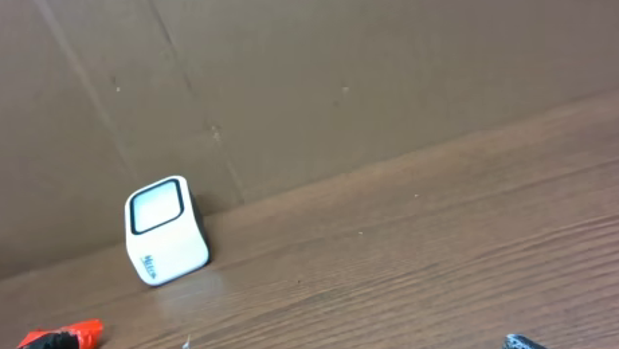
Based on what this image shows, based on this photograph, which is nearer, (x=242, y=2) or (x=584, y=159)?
(x=584, y=159)

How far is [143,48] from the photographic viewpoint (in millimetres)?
573

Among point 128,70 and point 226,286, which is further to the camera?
point 128,70

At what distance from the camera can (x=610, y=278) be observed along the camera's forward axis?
31.4 centimetres

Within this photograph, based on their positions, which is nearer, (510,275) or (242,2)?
(510,275)

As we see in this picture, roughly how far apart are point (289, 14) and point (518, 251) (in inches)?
14.85

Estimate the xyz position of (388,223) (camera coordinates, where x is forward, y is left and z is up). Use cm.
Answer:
(47.4, -8.5, -5.3)

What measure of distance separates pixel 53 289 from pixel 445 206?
56.6cm

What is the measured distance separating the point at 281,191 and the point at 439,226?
0.28 metres

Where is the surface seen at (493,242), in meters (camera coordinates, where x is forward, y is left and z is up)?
(0.390, -0.161, -0.060)

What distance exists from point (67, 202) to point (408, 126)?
0.54m

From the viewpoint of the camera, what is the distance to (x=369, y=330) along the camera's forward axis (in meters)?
0.34

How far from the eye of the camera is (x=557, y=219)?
390 mm

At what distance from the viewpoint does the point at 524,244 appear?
1.226ft

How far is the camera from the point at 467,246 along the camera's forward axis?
1.305ft

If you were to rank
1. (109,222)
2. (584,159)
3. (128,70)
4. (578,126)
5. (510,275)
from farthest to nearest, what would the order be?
(109,222), (128,70), (578,126), (584,159), (510,275)

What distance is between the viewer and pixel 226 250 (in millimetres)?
544

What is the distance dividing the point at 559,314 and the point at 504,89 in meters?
0.36

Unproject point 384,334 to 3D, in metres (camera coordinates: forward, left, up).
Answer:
(0.335, -0.058, -0.124)

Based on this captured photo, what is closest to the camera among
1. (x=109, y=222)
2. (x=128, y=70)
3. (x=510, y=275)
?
(x=510, y=275)

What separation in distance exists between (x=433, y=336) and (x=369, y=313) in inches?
2.28

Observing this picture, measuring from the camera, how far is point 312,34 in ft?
1.84

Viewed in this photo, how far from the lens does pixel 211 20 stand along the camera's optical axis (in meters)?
0.56
